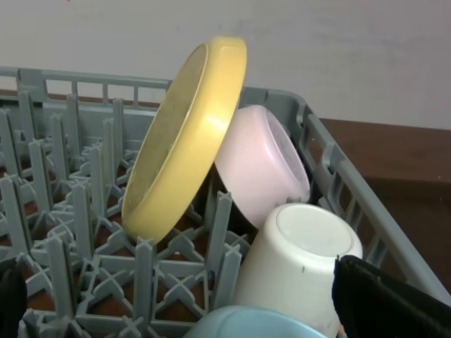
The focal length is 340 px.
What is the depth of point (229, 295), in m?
0.222
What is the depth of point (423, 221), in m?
0.387
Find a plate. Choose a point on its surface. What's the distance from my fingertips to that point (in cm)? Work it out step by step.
Where the fingertips would meet: pixel (172, 276), depth ≈ 9.5 cm
Plate: pixel (183, 138), depth ≈ 20.4 cm
Ahead = object depth − fingertip depth = 20.4 − 9.5 = 10.9 cm
Right of the fingertips ≈ 0.6 cm
Down from the fingertips ≈ -4.4 cm
Straight-line distance = √(ahead² + right² + down²) = √(10.9² + 0.6² + (-4.4)²) = 11.8 cm
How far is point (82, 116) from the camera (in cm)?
45.3
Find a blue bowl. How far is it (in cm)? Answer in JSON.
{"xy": [258, 327], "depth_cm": 14.5}
